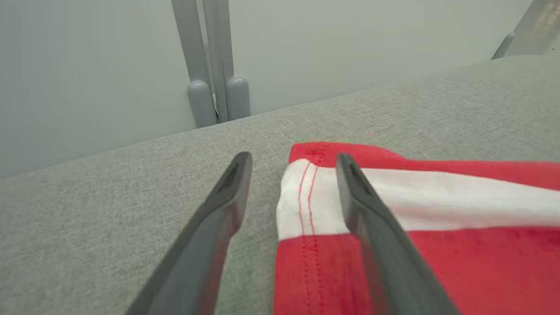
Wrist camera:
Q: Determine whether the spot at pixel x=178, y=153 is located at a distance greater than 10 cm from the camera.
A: yes
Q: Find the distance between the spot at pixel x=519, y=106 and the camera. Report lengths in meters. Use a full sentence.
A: From the lens, the spot at pixel x=519, y=106 is about 0.24 m away.
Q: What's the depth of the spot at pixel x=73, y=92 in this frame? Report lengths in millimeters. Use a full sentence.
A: From where the picture was taken, the spot at pixel x=73, y=92 is about 366 mm away.
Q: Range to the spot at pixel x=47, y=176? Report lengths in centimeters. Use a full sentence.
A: Along the camera's viewing axis, the spot at pixel x=47, y=176 is 15 cm out.
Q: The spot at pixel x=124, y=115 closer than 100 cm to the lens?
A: yes
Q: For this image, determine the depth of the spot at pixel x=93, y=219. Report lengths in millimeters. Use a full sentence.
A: The spot at pixel x=93, y=219 lies at roughly 128 mm from the camera.
